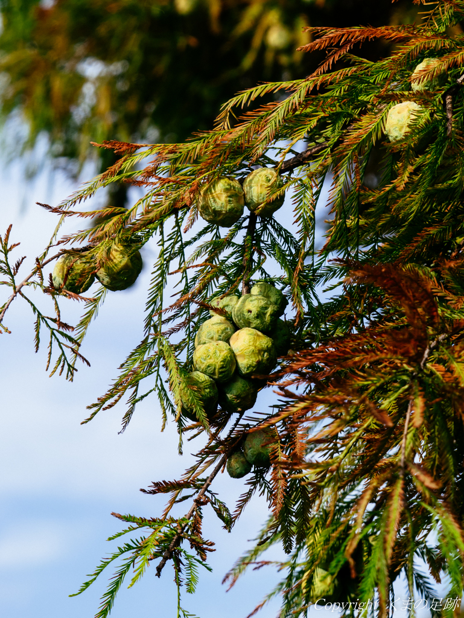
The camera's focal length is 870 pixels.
The z-distance from the camera to the small immature cone at (222, 202) is forty-six centimetres.
The camera sees the thin twig at (189, 515) at a depth of forty-five centimetres.
Looking through the camera, the woody stem at (248, 253) is about forty-nine centimetres away.
From where the picture was taken, the surface at (370, 96) is about forty-seven centimetres away.
The camera sees the surface at (416, 104) at a depth of forty-six centimetres.
Measured from the camera, the surface at (86, 262) is forty-eight centimetres away.
The surface at (233, 455) is at a depth of forty-six centimetres.
